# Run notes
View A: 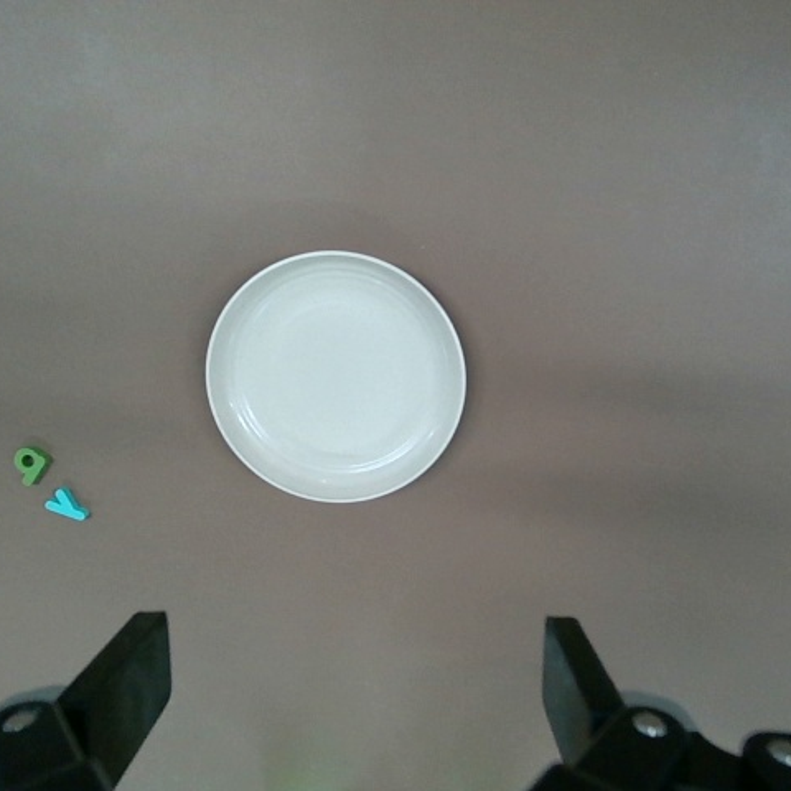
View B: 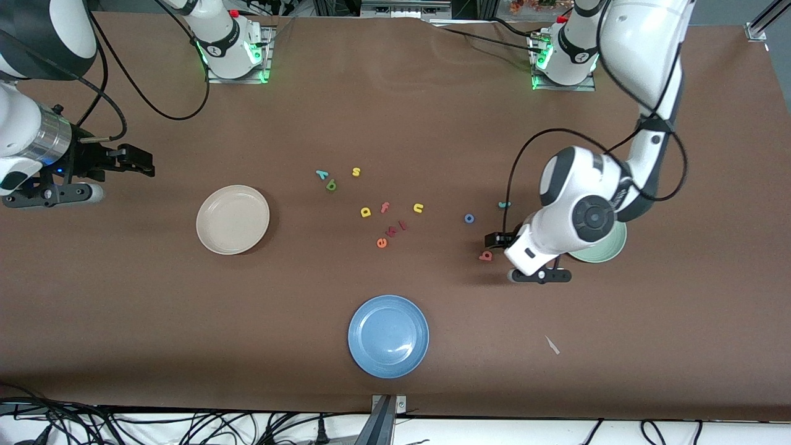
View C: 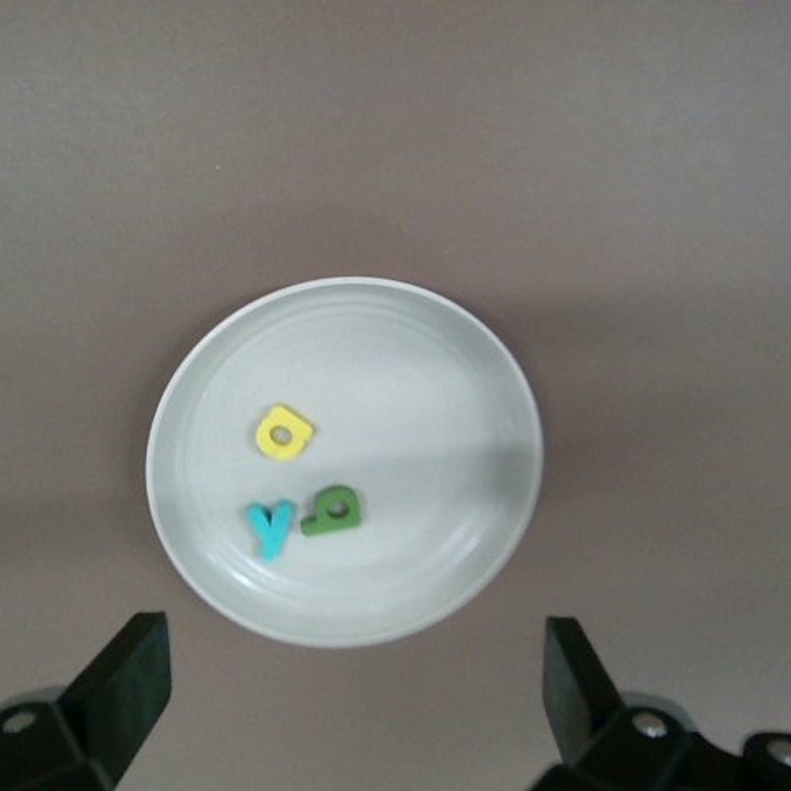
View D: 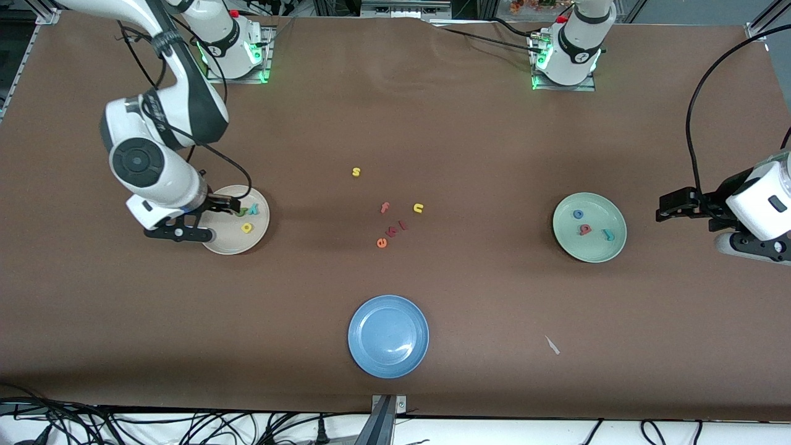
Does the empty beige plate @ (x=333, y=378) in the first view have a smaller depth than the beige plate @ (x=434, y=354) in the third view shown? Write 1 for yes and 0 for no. 0
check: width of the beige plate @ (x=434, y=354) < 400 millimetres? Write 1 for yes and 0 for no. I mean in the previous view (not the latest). 1
